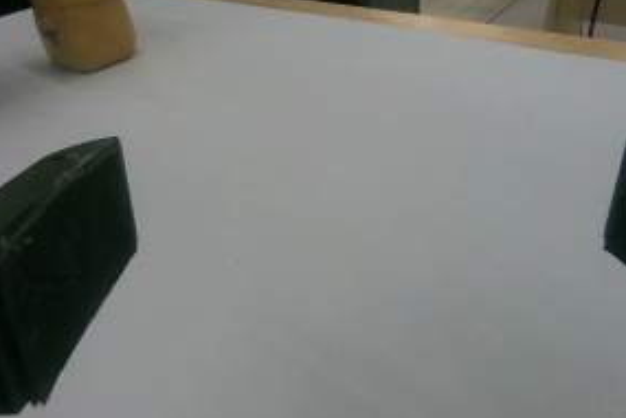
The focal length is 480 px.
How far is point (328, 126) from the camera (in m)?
0.315
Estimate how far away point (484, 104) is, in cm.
32.5
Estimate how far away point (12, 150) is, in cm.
31.5
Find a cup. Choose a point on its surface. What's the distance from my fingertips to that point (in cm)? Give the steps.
Where the fingertips would meet: at (373, 192), depth ≈ 11.2 cm
Cup: at (84, 27), depth ≈ 39.3 cm
Ahead = object depth - fingertip depth = 39.3 - 11.2 = 28.1 cm
Right of the fingertips ≈ -21.6 cm
Down from the fingertips ≈ -12.0 cm
Straight-line distance = √(ahead² + right² + down²) = √(28.1² + (-21.6)² + (-12.0)²) = 37.4 cm
